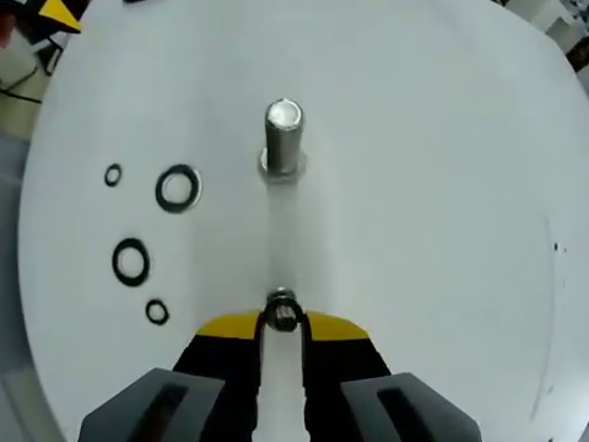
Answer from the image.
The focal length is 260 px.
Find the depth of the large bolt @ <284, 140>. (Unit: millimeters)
around 121 millimeters
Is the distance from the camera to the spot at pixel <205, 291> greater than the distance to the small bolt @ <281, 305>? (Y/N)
Y
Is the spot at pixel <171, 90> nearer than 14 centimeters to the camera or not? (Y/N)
N
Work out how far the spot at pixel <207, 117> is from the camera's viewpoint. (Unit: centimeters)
around 17.7 centimeters
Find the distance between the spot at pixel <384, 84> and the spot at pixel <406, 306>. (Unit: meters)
around 0.180 meters
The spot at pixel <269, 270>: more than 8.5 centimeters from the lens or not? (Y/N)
Y
